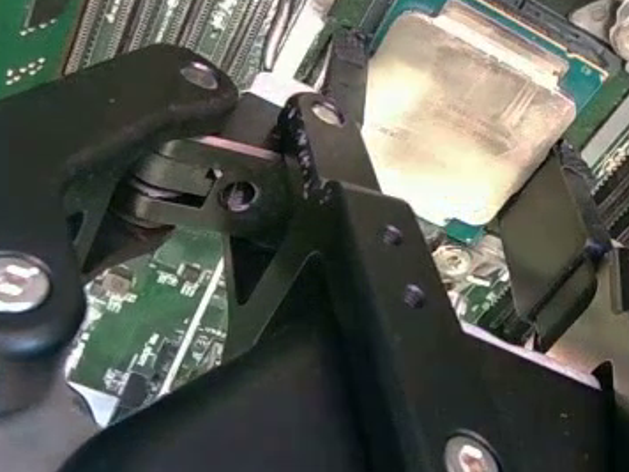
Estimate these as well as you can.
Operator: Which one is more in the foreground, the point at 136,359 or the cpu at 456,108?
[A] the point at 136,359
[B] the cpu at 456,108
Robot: B
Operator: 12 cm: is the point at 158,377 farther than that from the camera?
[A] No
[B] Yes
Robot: B
